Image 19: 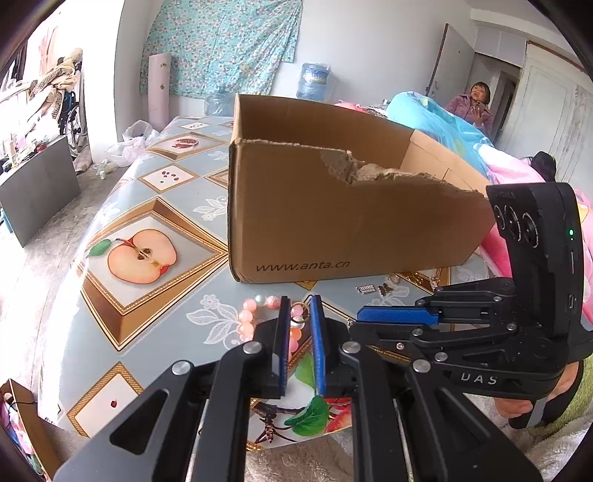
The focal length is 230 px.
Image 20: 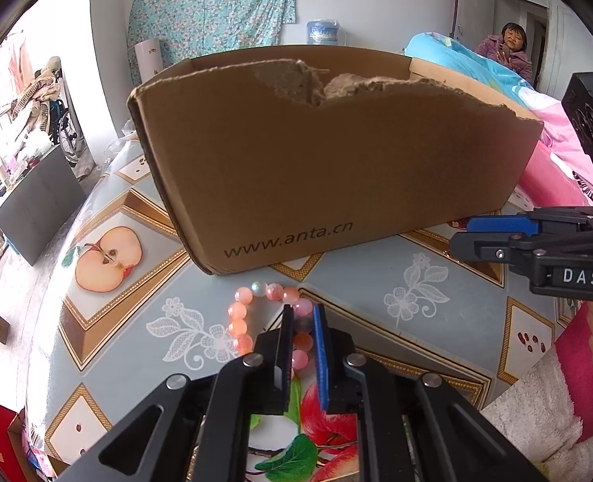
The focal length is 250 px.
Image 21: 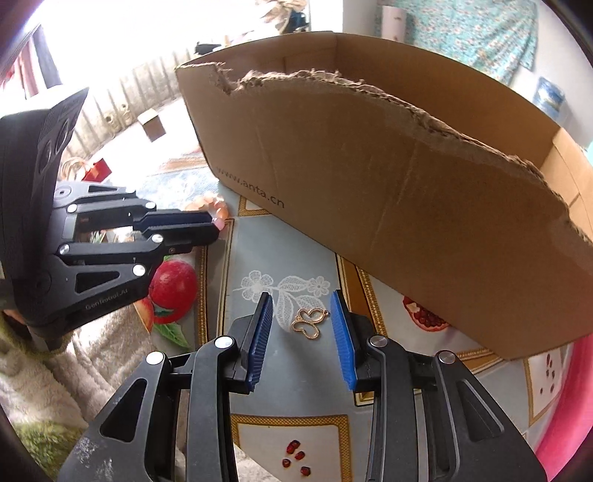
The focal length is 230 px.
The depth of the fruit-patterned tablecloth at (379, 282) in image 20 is fourteen centimetres.
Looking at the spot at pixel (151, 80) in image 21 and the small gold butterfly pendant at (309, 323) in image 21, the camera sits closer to the small gold butterfly pendant at (309, 323) in image 21.
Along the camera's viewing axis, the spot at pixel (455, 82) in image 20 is twenty-one centimetres out.
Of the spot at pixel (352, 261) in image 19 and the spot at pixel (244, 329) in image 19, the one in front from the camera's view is the spot at pixel (244, 329) in image 19.
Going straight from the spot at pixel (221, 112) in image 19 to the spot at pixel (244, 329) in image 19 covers one hundred ninety-six centimetres.
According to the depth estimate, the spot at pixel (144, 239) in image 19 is eighteen centimetres from the camera.
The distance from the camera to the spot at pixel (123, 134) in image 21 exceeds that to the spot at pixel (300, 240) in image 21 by one hundred twenty-one centimetres.
